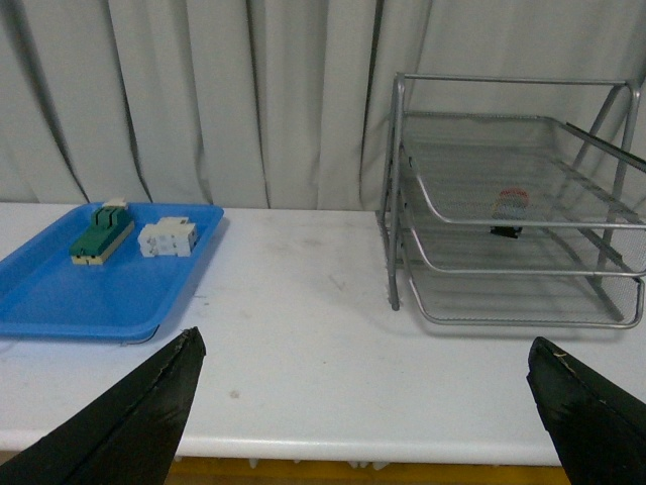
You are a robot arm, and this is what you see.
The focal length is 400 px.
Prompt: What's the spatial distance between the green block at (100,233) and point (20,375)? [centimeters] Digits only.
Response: 25.6

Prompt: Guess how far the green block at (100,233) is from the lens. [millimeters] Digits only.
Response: 616

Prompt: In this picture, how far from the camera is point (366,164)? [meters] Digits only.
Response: 0.694

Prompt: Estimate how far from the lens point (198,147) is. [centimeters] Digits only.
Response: 68.9

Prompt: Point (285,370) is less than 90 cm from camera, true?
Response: Yes

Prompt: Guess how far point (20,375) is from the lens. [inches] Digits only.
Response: 16.3

